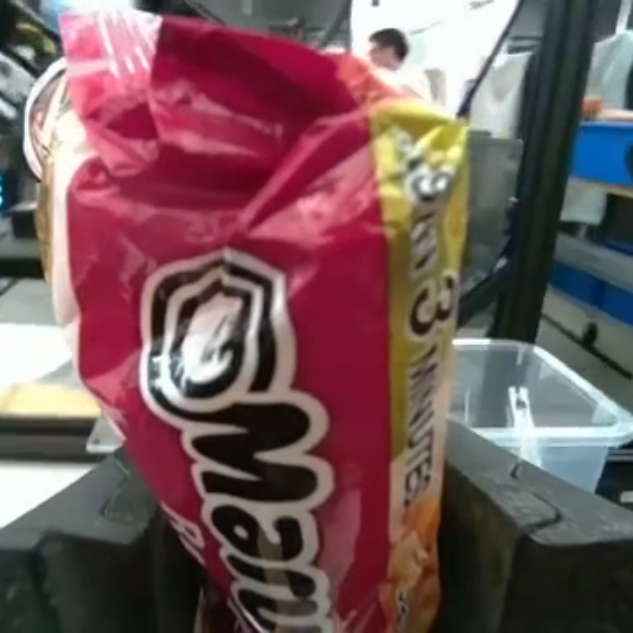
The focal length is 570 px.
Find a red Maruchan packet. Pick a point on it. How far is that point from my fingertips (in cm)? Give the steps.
Where the fingertips would meet: pixel (298, 421), depth ≈ 11.0 cm
Red Maruchan packet: pixel (259, 334), depth ≈ 5.5 cm
Forward = object depth - fingertip depth = 5.5 - 11.0 = -5.5 cm
Right of the fingertips ≈ -0.9 cm
Down from the fingertips ≈ -1.8 cm
Total distance = √(forward² + right² + down²) = √((-5.5)² + (-0.9)² + (-1.8)²) = 5.9 cm
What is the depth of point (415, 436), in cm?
6.2
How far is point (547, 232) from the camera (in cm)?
54.9
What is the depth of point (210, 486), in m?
0.06
